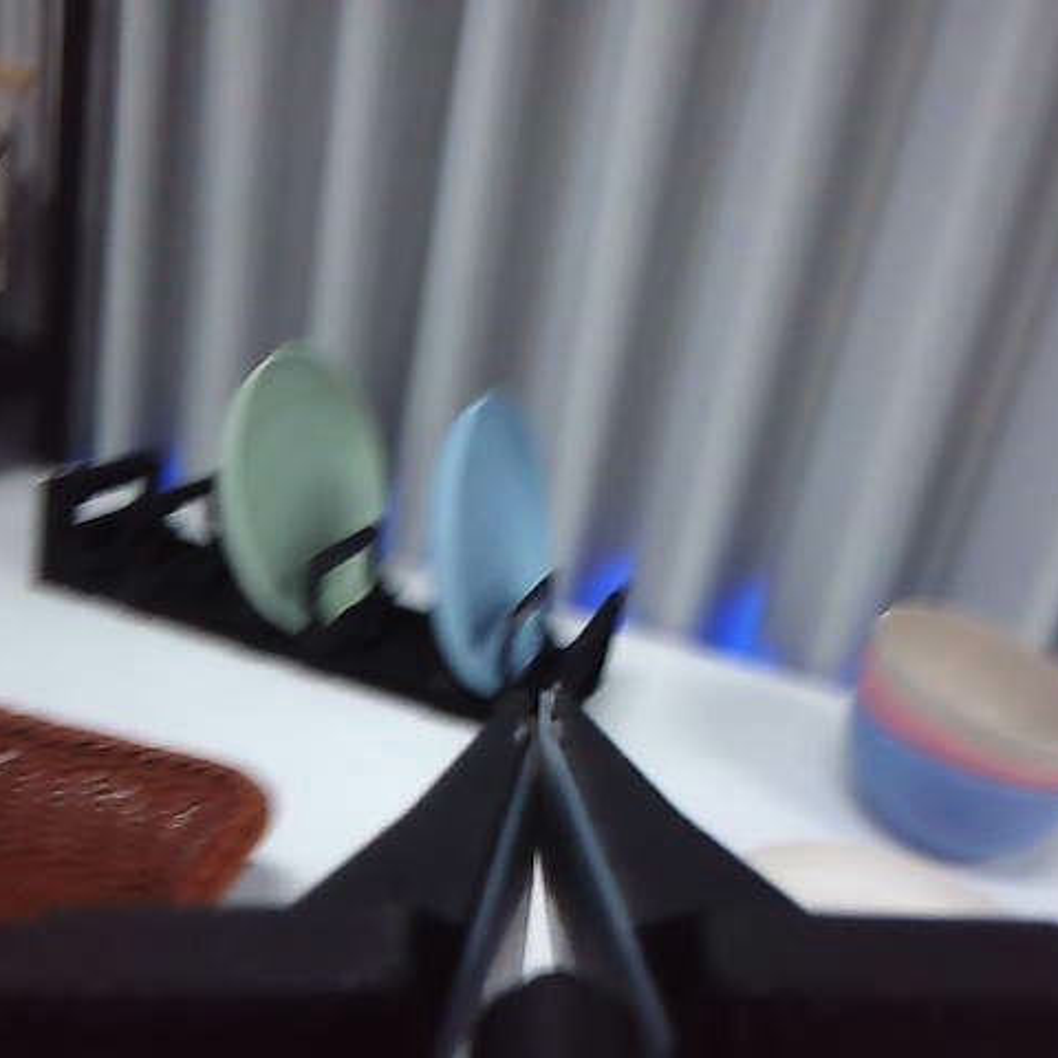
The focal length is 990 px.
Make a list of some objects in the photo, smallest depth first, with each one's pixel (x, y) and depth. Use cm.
blue plate: [488, 501]; 69.4 cm
green plate: [300, 472]; 72.1 cm
black dish rack: [109, 530]; 72.6 cm

